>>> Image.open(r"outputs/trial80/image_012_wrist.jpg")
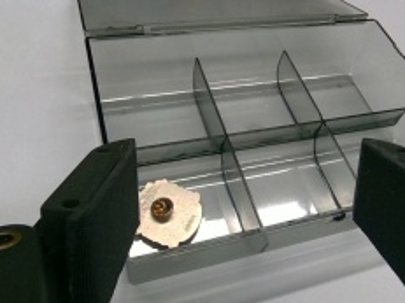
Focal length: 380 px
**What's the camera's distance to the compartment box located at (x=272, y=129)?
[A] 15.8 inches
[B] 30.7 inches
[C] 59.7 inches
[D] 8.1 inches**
D

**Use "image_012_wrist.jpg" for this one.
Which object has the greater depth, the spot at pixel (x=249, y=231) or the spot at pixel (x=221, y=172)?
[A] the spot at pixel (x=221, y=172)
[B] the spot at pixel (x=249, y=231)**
A

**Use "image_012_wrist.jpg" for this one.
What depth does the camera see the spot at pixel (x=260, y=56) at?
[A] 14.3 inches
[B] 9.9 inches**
B

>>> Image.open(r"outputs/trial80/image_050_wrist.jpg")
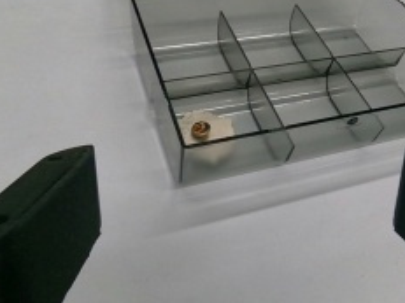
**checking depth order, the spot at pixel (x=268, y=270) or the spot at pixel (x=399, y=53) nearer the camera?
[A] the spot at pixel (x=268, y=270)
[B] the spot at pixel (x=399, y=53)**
A

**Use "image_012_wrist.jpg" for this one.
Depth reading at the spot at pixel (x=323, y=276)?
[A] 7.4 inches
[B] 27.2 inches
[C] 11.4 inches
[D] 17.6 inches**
A

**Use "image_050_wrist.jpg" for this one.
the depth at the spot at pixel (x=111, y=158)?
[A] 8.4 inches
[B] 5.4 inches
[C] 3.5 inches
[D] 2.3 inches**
A

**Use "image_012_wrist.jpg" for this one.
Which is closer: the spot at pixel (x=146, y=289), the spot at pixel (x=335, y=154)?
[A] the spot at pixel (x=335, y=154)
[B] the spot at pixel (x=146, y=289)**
B

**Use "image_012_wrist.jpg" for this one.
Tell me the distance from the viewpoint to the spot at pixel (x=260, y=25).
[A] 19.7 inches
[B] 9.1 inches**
B

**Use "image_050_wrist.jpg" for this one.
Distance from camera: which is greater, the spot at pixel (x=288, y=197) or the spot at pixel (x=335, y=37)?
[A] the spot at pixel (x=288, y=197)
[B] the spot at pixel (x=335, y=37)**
B

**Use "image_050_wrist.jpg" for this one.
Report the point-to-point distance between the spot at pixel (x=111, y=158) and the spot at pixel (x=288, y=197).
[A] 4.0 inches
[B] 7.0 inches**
A

